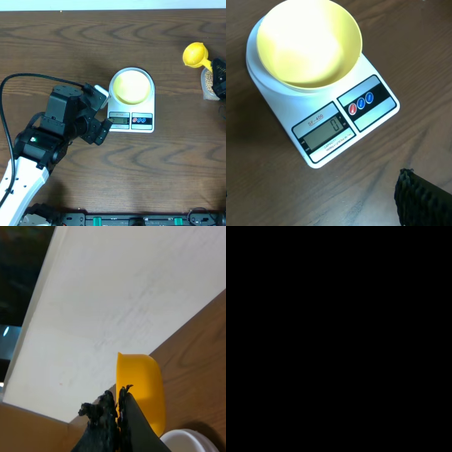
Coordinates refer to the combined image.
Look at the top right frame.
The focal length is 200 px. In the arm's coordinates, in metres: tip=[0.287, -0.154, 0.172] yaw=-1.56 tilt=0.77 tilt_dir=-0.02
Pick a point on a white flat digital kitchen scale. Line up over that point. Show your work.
White flat digital kitchen scale: at (277, 103)
Spot straight below the gripper: (305, 181)
Gap right in the picture: about -0.039 m
Gap up in the picture: about 0.098 m
Picture right, in the arm's axes = (cos(yaw), sin(yaw)) = (cos(-1.56), sin(-1.56)) = (0.011, -1.000)
Picture up, in the arm's axes = (-sin(yaw), cos(yaw)) = (1.000, 0.011)
Move = gap right * picture right + gap up * picture up = -0.039 * (0.011, -1.000) + 0.098 * (1.000, 0.011) = (0.098, 0.040) m
New position = tip + move = (0.287, -0.154) + (0.098, 0.040) = (0.385, -0.114) m
Length of the move = sqrt(0.098^2 + 0.040^2) = 0.106 m
Lined up to begin with (within 0.02 m)? 0.106 >= 0.02, so no
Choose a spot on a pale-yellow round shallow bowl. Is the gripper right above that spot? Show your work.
Pale-yellow round shallow bowl: at (306, 43)
Spot straight below the gripper: (305, 181)
Gap right in the picture: about -0.003 m
Gap up in the picture: about 0.177 m
Picture right, in the arm's axes = (cos(yaw), sin(yaw)) = (cos(-1.56), sin(-1.56)) = (0.011, -1.000)
Picture up, in the arm's axes = (-sin(yaw), cos(yaw)) = (1.000, 0.011)
Move = gap right * picture right + gap up * picture up = -0.003 * (0.011, -1.000) + 0.177 * (1.000, 0.011) = (0.177, 0.005) m
New position = tip + move = (0.287, -0.154) + (0.177, 0.005) = (0.464, -0.149) m
Length of the move = sqrt(0.177^2 + 0.005^2) = 0.177 m
Lined up (within 0.02 m)? 0.177 >= 0.02, so no
